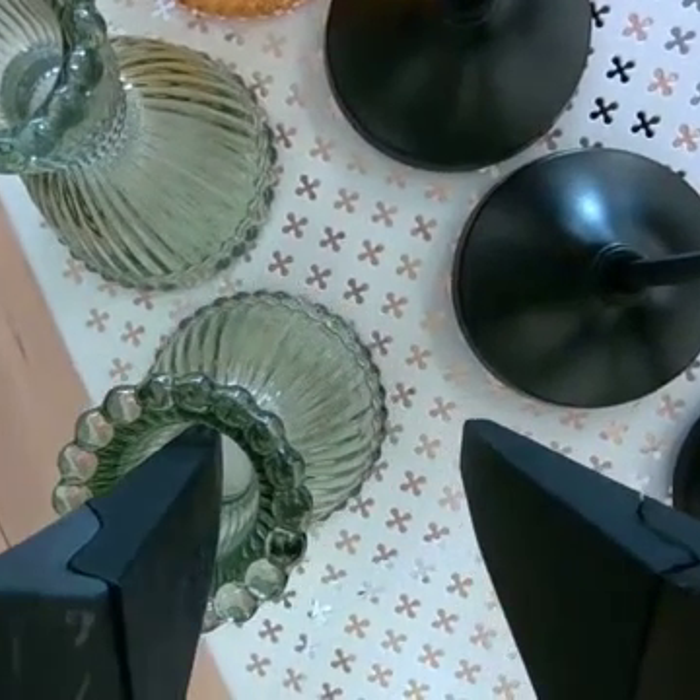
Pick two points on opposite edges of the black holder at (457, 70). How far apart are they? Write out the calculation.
Physical size ~ 6.3 cm
Edge pixels: (331, 85), (574, 85)
Apparent size = 574 - 331 = 243 px
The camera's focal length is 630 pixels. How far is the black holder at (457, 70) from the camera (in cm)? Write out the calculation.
Depth = focal length * physical size / apparent size = 630 * 6.3 / 243 = 16.3 cm
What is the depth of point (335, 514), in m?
0.183
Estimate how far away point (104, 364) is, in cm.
18.7
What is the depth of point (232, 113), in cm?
16.2
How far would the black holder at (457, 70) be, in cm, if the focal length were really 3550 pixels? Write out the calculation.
Depth = focal length * physical size / apparent size = 3550 * 6.3 / 243 = 92.0 cm
